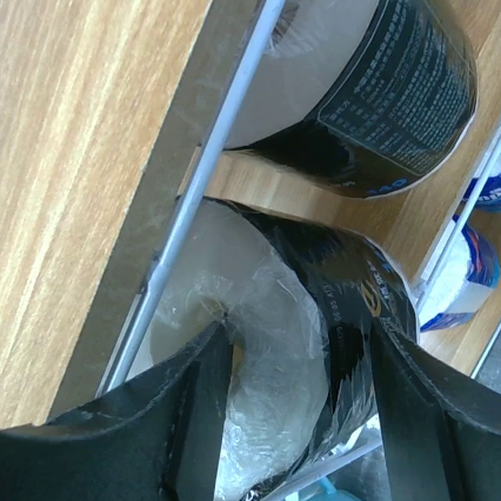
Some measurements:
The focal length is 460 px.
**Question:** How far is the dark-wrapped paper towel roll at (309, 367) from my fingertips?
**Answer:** 27 mm

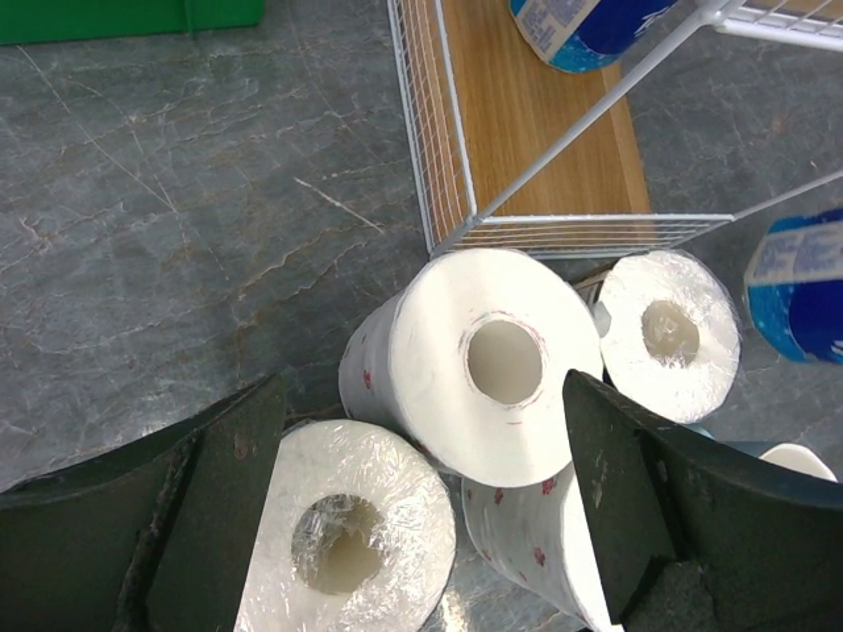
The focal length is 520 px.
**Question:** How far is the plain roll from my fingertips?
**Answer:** 95 mm

